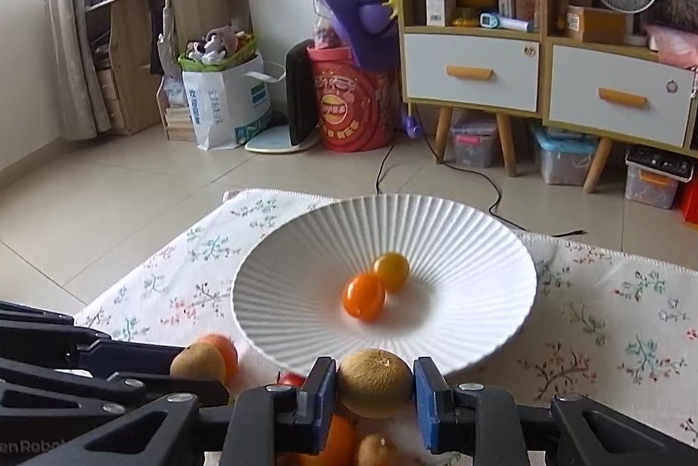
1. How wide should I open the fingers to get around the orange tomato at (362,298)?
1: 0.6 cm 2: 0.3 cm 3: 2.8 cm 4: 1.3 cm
3: 2.8 cm
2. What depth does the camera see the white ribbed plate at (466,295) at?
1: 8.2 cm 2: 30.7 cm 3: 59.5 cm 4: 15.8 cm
2: 30.7 cm
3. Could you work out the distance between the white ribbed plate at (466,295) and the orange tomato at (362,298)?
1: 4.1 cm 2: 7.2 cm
2: 7.2 cm
